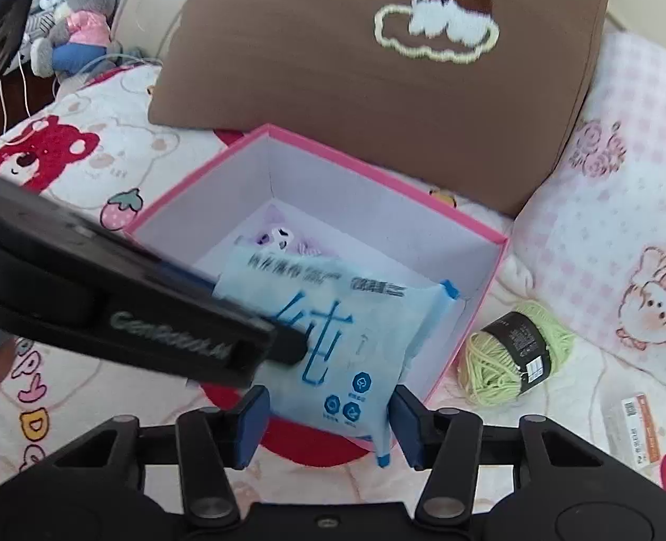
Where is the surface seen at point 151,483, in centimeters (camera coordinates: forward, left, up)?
(26.6, 15.2, -17.4)

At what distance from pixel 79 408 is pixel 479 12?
59.9 cm

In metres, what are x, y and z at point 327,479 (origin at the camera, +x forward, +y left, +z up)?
(0.297, 0.004, -0.175)

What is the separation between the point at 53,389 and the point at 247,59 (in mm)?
488

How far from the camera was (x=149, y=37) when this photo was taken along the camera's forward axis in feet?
2.712

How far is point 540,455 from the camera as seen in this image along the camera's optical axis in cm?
6.5

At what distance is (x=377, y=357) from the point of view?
13.7 centimetres

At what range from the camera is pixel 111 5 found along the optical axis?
824 millimetres

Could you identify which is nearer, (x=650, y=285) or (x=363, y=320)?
(x=363, y=320)

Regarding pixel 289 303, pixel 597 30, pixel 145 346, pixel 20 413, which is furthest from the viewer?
pixel 597 30

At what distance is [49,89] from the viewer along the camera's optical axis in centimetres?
87.9

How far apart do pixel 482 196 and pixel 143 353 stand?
49.8 cm

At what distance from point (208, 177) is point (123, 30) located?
0.889 metres

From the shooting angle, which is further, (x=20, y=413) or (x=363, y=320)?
(x=20, y=413)

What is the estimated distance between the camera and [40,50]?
730mm

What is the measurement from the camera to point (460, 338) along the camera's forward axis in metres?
0.275

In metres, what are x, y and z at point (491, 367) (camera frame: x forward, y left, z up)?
(0.311, -0.137, -0.081)

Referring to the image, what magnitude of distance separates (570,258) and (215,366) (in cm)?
41.4

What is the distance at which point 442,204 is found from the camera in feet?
1.167

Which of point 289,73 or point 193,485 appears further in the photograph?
point 289,73

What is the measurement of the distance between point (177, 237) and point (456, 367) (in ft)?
1.032

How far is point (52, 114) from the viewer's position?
1.991 feet

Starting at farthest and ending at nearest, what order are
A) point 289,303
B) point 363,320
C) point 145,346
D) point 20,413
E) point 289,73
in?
1. point 289,73
2. point 20,413
3. point 289,303
4. point 363,320
5. point 145,346
